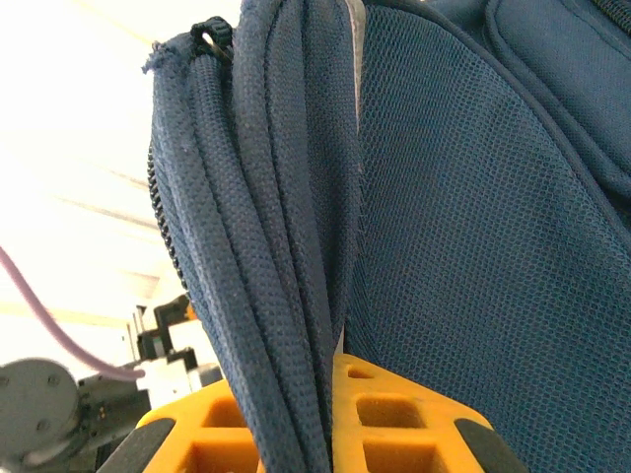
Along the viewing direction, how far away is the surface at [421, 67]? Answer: 14.4 centimeters
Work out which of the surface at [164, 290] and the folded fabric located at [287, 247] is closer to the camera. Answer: the folded fabric located at [287, 247]
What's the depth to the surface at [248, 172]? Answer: 6.5 centimeters
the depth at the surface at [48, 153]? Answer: 58.2 centimeters
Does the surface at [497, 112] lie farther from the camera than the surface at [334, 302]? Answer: yes
